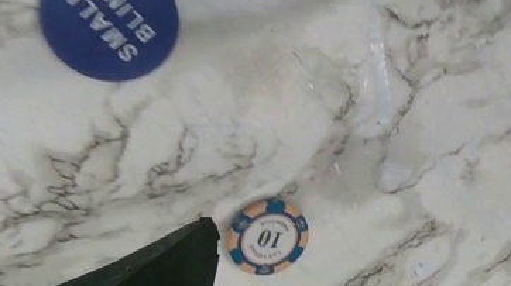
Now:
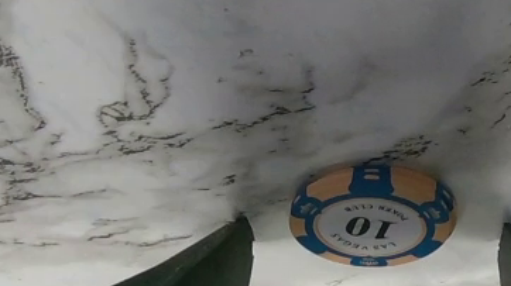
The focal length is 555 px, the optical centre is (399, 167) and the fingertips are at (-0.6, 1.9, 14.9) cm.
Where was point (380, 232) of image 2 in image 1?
[274, 242]
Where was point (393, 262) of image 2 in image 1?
[277, 269]
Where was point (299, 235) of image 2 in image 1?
[232, 248]
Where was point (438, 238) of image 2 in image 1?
[302, 245]
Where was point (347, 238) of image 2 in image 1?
[257, 249]
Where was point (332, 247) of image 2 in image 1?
[248, 258]
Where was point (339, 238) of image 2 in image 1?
[253, 249]
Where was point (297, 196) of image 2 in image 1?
[235, 219]
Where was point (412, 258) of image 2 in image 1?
[288, 263]
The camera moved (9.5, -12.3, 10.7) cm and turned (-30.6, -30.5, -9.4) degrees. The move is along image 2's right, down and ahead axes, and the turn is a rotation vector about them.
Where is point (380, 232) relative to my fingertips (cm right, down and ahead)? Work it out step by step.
Match in image 1: (274, 242)
Lens distortion: small
With the camera's turn undone = (274, 242) rotated by (30.6, 30.5, 9.4) degrees = (602, -74)
Disparity in y = -74 − 232 = -306 px
Pixels from centre = -74 − 167 = -241 px
Depth = (focal length × move down − pixels from centre × move ahead) ÷ disparity = (555 × (-12.3) − (-241) × 10.7) ÷ (-306) = (-6826.5 − (-2578.7)) ÷ (-306) = -4247.8 ÷ (-306) = 13.9 cm
Right of the camera = (x − centre x) × depth ÷ focal length = (380 − 399) × 13.9 ÷ 555 = -0.5 cm
Down from the camera = (y − centre y) × depth ÷ focal length = (232 − 167) × 13.9 ÷ 555 = 1.6 cm
From the fingertips = (right, down, depth) − fingertips = (-0.5, 1.6, 13.9) − (-0.6, 1.9, 14.9) = (0.1, -0.3, -1.0) cm
Would the fingertips close on that exact spot? yes
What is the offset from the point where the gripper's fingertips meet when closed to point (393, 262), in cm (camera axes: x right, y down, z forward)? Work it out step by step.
Match in image 1: (277, 269)
Lens distortion: small
With the camera's turn undone = (277, 269) rotated by (30.6, 30.5, 9.4) degrees = (599, -42)
Disparity in y = -42 − 262 = -304 px
Pixels from centre = -42 − 167 = -209 px
Depth = (focal length × move down − pixels from centre × move ahead) ÷ disparity = (555 × (-12.3) − (-209) × 10.7) ÷ (-304) = (-6826.5 − (-2236.3)) ÷ (-304) = -4590.2 ÷ (-304) = 15.1 cm
Right of the camera = (x − centre x) × depth ÷ focal length = (393 − 399) × 15.1 ÷ 555 = -0.2 cm
Down from the camera = (y − centre y) × depth ÷ focal length = (262 − 167) × 15.1 ÷ 555 = 2.6 cm
From the fingertips = (right, down, depth) − fingertips = (-0.2, 2.6, 15.1) − (-0.6, 1.9, 14.9) = (0.4, 0.7, 0.2) cm
Would the fingertips close on that exact spot? yes
